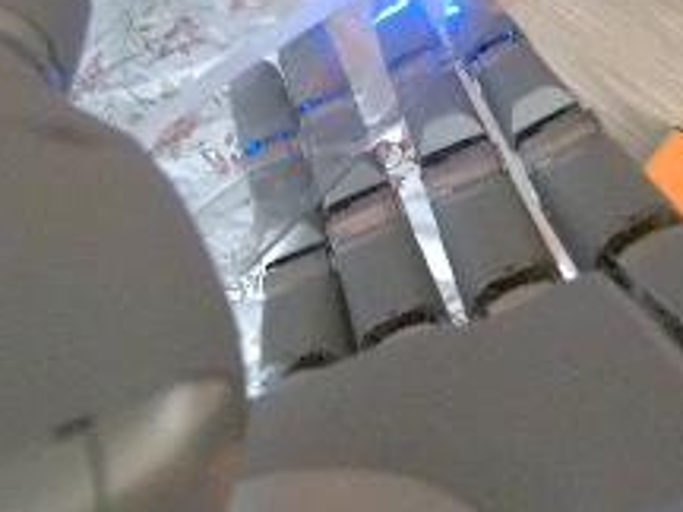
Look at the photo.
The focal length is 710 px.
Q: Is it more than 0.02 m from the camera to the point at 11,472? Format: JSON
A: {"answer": true}
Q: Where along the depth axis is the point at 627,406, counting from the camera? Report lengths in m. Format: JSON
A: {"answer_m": 0.064}
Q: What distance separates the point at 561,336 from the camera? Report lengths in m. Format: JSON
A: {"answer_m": 0.071}
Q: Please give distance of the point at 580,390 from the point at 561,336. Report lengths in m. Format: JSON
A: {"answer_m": 0.006}
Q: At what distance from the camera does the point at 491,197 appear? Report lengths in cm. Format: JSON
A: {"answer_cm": 11.1}
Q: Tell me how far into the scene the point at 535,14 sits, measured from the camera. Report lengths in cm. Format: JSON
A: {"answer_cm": 23.7}
